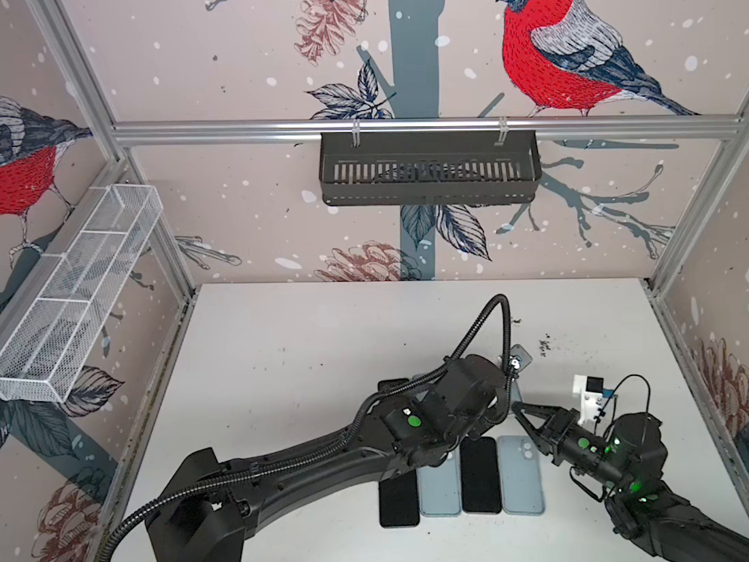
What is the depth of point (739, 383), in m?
0.984
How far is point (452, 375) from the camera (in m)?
0.580
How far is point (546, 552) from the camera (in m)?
0.841
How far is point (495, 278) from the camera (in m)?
1.270
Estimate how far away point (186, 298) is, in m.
1.285
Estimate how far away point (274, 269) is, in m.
1.256
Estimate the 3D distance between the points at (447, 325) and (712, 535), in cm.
69.7
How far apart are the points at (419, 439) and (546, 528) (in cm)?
46.0
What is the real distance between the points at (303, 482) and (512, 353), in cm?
33.3
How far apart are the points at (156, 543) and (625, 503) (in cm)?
56.5
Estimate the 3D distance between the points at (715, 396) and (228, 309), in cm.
113.4
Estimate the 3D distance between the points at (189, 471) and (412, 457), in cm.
23.3
